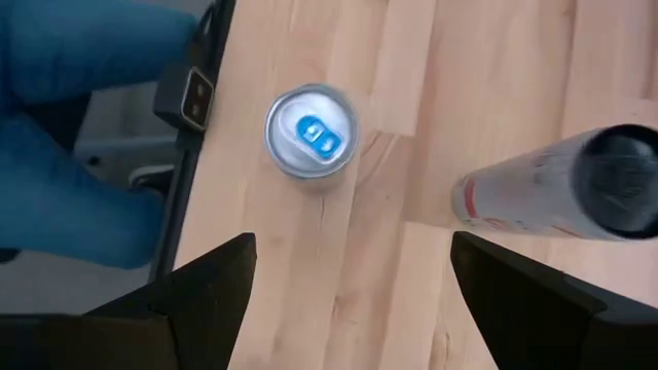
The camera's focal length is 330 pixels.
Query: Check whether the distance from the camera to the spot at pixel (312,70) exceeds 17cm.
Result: yes
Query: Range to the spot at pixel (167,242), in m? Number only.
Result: 0.293
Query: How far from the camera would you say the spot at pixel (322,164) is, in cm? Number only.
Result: 17.4
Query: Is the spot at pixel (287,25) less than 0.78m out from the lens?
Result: yes
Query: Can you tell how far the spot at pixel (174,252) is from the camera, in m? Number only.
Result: 0.295
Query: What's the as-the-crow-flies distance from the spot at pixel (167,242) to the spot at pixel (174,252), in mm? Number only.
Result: 11
